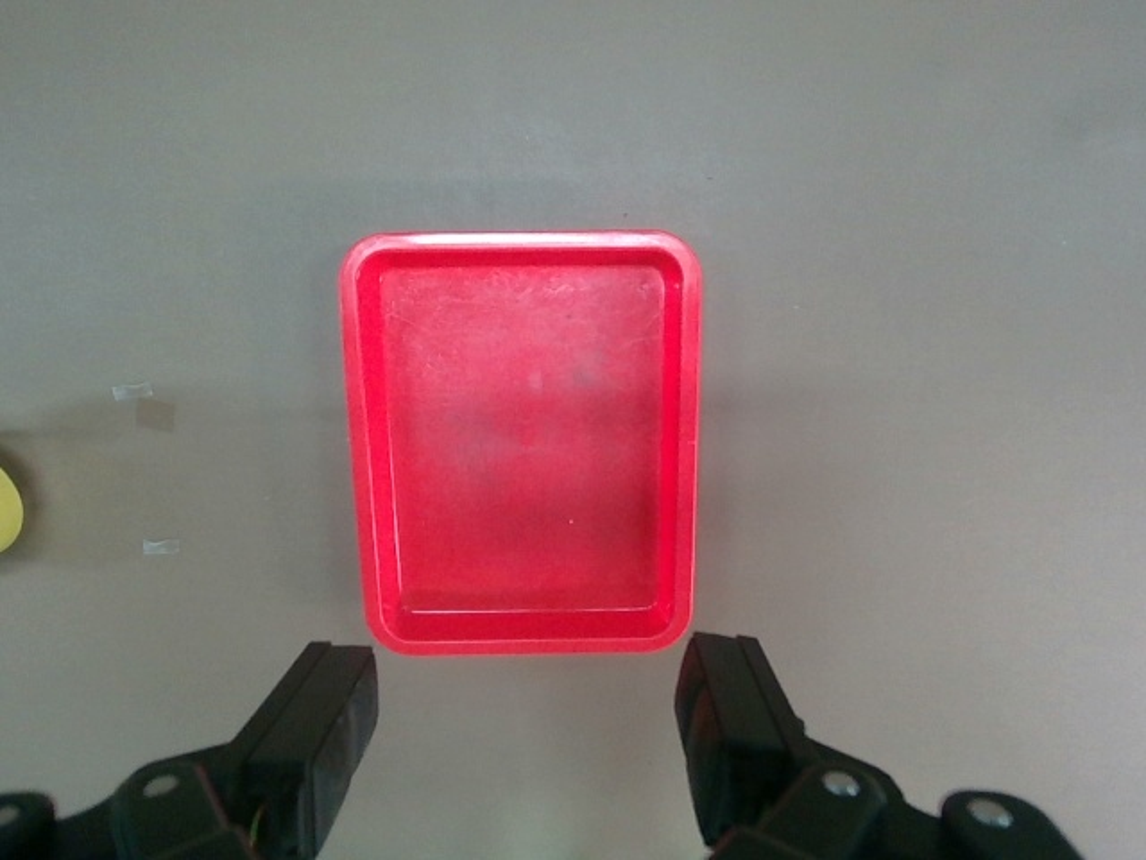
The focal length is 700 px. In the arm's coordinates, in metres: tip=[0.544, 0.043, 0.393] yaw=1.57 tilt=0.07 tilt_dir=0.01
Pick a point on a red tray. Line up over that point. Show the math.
Red tray: at (523, 366)
Where the gripper would land: (558, 418)
Gap right in the image ≈ -0.027 m
Gap up in the image ≈ 0.042 m
Image right, in the arm's axes = (cos(yaw), sin(yaw)) = (cos(1.57), sin(1.57)) = (0.001, 1.000)
Image up, in the arm's axes = (-sin(yaw), cos(yaw)) = (-1.000, 0.001)
Move = gap right * image right + gap up * image up = -0.027 * (0.001, 1.000) + 0.042 * (-1.000, 0.001) = (-0.042, -0.027) m
Target = tip + move = (0.544, 0.043) + (-0.042, -0.027) = (0.502, 0.016) m
Distance to move = sqrt((-0.042)^2 + (-0.027)^2) = 0.050 m
Lined up before moving (within 0.02 m)? 0.050 >= 0.02, so no
